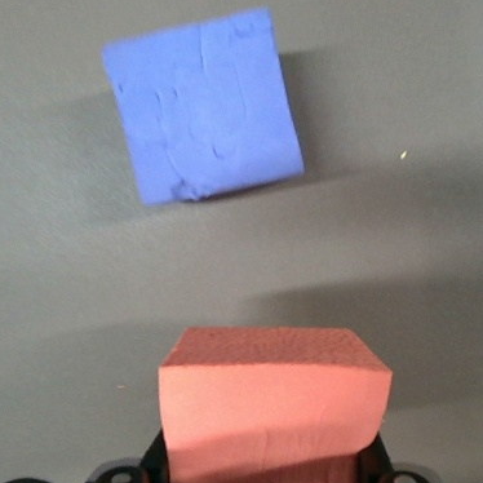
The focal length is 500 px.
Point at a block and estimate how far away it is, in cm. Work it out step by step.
Position in the image: (198, 87)
Edges: (184, 26), (222, 192)
Span in the image = √((222 − 184)² + (192 − 26)²) = 170 px
True span ≈ 6.0 cm
Depth = focal length × true span ÷ span in the image = 500 × 6.0 ÷ 170 = 17.6 cm
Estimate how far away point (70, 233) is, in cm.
24.3
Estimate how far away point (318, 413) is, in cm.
12.6
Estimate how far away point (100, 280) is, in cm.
24.7
